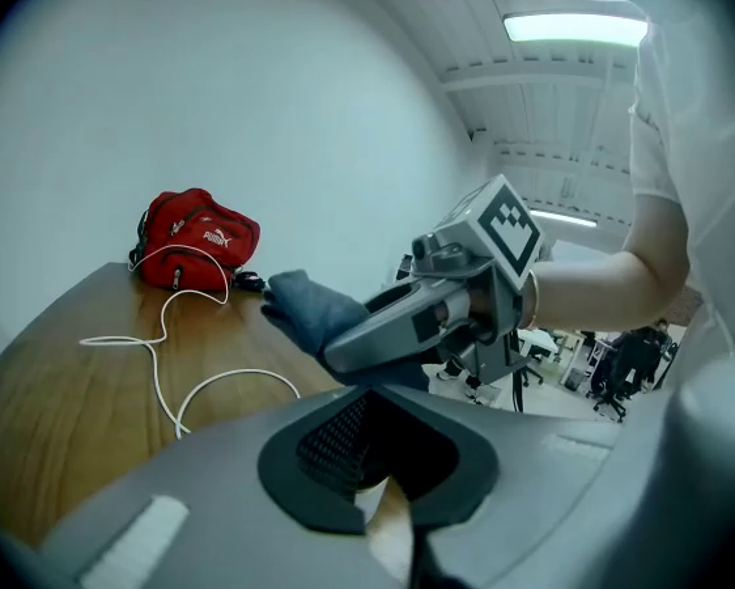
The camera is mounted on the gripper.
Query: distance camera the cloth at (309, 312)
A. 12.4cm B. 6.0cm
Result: A. 12.4cm
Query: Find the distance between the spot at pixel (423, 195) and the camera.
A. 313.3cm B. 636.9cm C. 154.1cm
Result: C. 154.1cm
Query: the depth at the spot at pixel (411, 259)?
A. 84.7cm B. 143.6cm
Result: B. 143.6cm
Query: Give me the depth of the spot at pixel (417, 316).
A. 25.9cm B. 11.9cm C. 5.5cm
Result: B. 11.9cm
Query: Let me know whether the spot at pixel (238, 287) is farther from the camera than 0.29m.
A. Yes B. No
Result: A. Yes
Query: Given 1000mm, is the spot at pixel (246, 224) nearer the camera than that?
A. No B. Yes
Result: B. Yes
